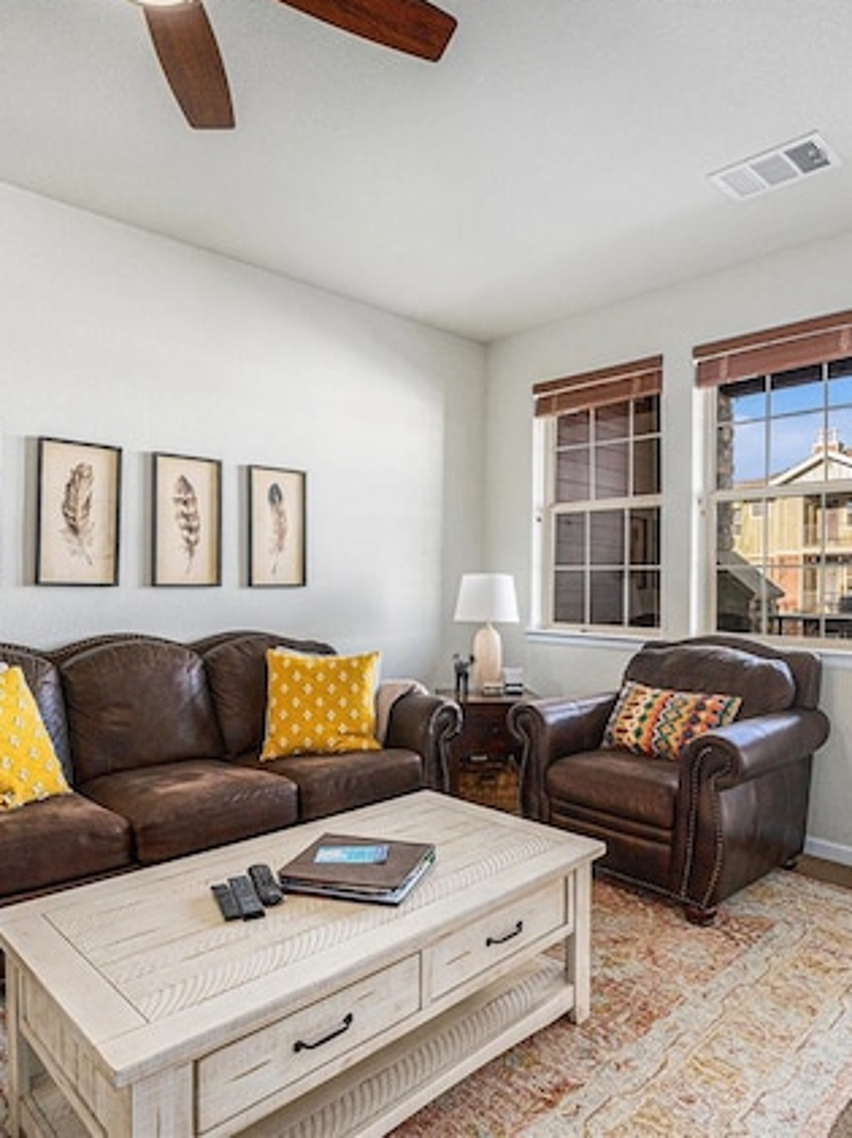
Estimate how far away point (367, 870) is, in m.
1.840
